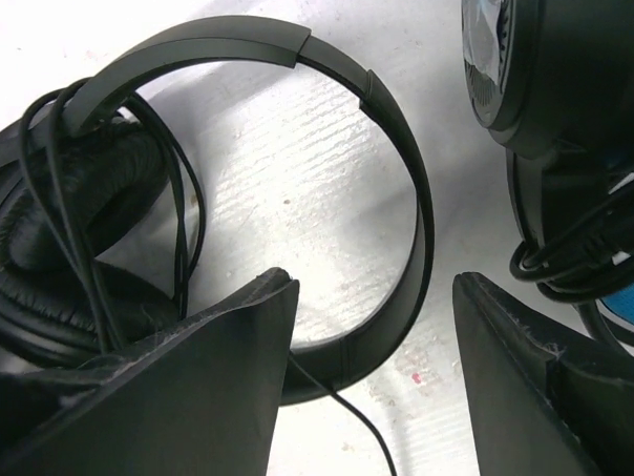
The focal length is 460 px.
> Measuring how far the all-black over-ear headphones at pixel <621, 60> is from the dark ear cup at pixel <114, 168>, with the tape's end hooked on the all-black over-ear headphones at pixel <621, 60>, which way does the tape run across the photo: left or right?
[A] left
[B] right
A
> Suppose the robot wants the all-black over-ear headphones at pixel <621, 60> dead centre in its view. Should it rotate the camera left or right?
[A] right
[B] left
A
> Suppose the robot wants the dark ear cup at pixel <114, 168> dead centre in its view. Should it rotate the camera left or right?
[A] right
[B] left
B
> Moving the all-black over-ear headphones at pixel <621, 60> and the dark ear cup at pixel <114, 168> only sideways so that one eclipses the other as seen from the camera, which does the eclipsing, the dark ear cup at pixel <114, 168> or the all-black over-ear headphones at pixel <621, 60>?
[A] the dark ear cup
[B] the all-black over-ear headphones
B
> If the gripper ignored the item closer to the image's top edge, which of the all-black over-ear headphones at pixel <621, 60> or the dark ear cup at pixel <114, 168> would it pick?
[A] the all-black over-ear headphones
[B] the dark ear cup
B
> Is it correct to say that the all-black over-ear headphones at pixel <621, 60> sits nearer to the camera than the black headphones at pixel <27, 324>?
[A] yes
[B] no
A
